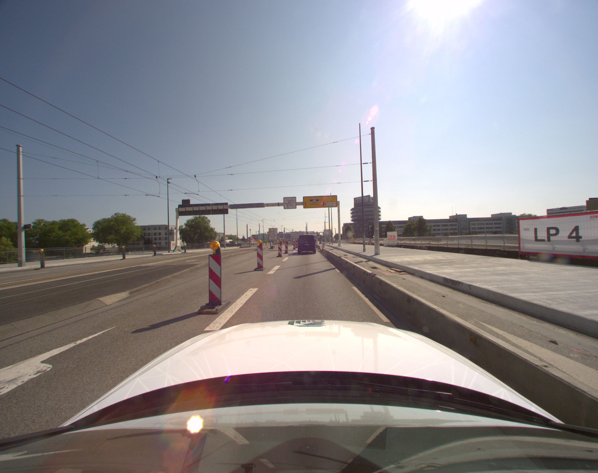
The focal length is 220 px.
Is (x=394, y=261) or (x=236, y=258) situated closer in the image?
(x=394, y=261)

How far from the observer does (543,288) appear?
17.2ft

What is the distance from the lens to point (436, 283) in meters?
7.33

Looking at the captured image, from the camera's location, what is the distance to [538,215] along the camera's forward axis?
33.5 ft

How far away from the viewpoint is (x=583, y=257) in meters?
8.55

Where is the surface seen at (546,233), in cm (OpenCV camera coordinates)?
(1068, -8, 983)

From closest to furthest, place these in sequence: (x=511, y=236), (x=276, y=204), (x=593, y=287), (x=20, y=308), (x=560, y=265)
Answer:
1. (x=20, y=308)
2. (x=593, y=287)
3. (x=560, y=265)
4. (x=511, y=236)
5. (x=276, y=204)

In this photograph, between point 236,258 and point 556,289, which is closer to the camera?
point 556,289

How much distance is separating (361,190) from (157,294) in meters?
18.7

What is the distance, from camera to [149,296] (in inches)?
238

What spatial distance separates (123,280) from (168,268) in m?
3.37

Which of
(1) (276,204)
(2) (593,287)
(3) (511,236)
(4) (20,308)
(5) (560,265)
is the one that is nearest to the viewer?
(4) (20,308)

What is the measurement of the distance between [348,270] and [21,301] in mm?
9563

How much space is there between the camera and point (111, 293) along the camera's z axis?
5.93 metres

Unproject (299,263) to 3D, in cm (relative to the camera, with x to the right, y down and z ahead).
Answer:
(-21, 170, 1339)

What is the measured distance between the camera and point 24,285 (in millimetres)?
7703

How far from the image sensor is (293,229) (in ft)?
225

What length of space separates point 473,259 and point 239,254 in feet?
60.7

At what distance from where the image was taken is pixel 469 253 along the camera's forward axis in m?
14.8

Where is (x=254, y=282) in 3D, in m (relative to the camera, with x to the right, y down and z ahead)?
(-1.72, 1.63, 7.83)

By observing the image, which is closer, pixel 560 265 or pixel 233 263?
pixel 560 265

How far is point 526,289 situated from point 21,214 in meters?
31.0

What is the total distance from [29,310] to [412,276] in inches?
424
